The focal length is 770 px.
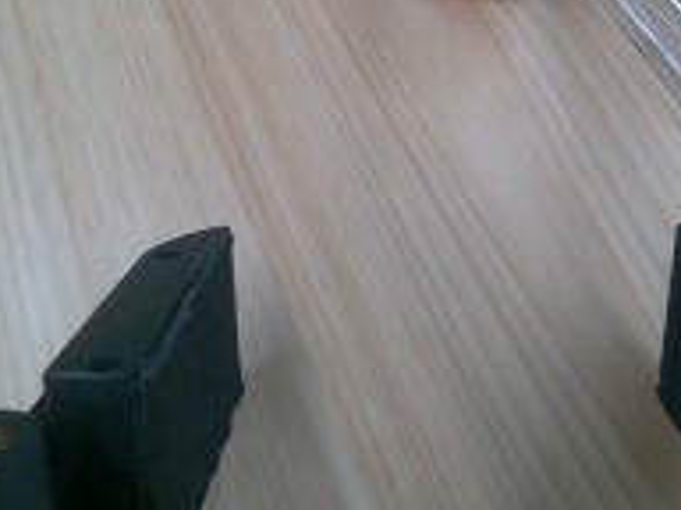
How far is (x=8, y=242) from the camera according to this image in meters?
0.12

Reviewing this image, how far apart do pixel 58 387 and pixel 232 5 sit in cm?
9.9

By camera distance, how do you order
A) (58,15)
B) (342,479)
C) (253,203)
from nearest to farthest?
(342,479), (253,203), (58,15)

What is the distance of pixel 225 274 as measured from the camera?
0.09 meters

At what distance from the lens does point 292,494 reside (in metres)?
0.10

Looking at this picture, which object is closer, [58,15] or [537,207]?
[537,207]

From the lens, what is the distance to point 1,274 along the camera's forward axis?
0.12m

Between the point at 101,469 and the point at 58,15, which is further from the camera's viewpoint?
the point at 58,15

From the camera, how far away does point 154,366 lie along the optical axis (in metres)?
0.07

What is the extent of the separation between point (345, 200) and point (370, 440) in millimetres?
38

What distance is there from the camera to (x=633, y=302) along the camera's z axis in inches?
4.33

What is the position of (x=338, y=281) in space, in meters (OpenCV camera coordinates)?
(0.000, 0.004, 0.115)

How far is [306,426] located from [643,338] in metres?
0.05

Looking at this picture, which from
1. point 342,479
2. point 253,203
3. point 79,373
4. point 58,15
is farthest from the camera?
point 58,15

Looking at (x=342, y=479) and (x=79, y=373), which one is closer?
(x=79, y=373)

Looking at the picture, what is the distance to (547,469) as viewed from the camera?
0.327 feet

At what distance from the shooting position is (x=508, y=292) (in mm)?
112

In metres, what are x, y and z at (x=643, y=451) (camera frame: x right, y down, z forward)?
(0.040, 0.026, 0.100)

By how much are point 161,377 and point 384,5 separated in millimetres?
97

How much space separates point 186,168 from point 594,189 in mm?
65

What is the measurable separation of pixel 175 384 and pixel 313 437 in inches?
1.50

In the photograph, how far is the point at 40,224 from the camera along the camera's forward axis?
12.3 centimetres

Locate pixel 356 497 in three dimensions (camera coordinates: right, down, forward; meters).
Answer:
(0.002, 0.031, 0.100)
